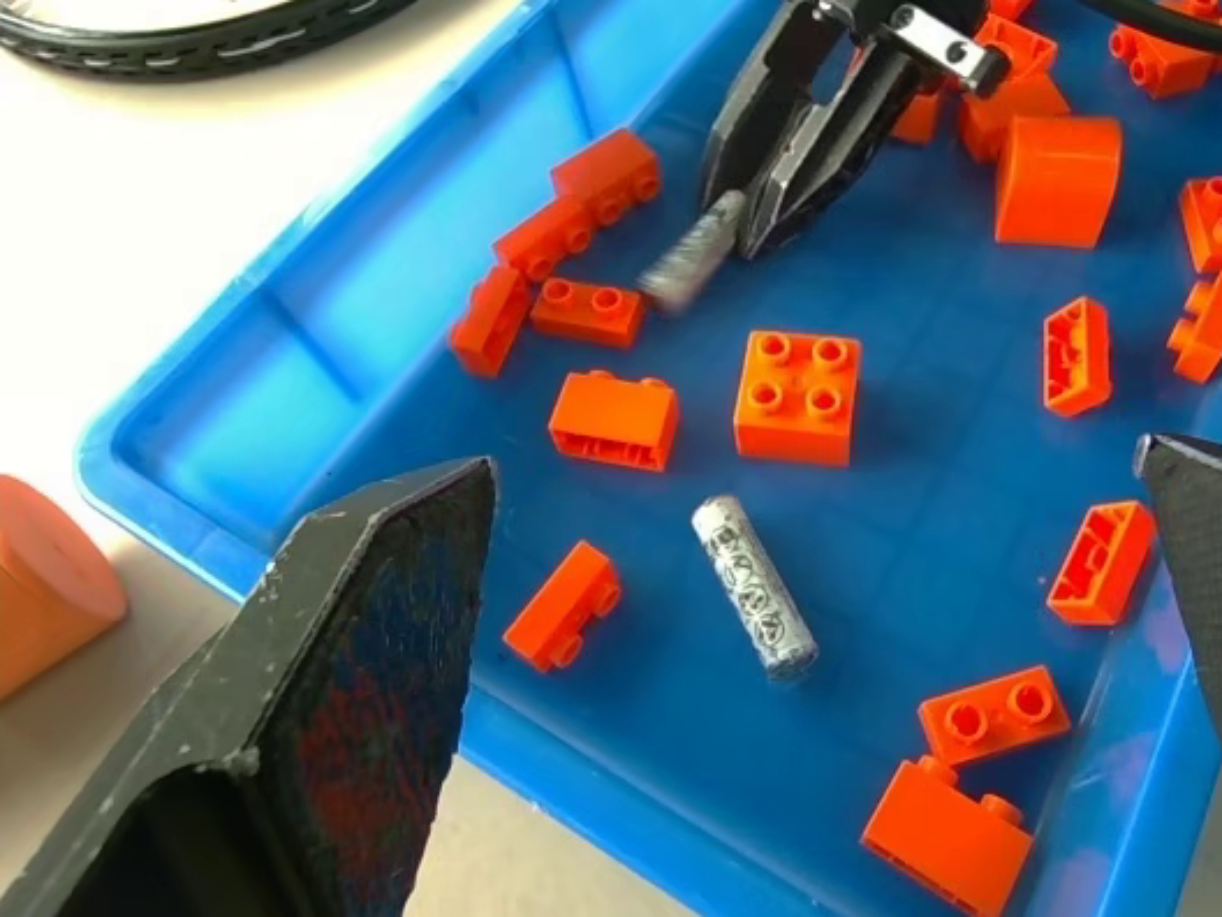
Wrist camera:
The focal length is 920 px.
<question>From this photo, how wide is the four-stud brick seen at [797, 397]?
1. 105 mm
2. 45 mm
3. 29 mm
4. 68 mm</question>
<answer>3. 29 mm</answer>
